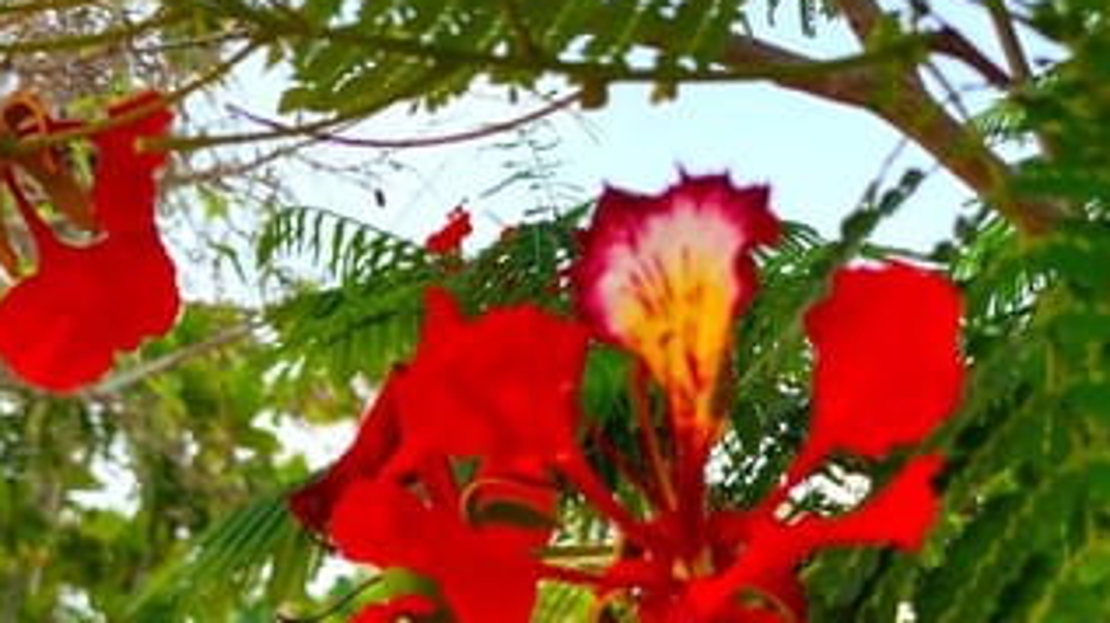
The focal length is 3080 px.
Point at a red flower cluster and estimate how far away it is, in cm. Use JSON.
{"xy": [656, 572], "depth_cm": 59.9}
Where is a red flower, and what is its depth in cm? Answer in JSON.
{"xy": [681, 411], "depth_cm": 60.2}
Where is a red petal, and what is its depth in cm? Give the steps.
Position in the image: (677, 285)
Edges: (677, 183), (677, 435)
Apparent span = 435 - 183 = 252 px
Physical span ≈ 4.8 cm
Depth = focal length · physical span / apparent span = 3080 · 4.8 / 252 = 58.7 cm
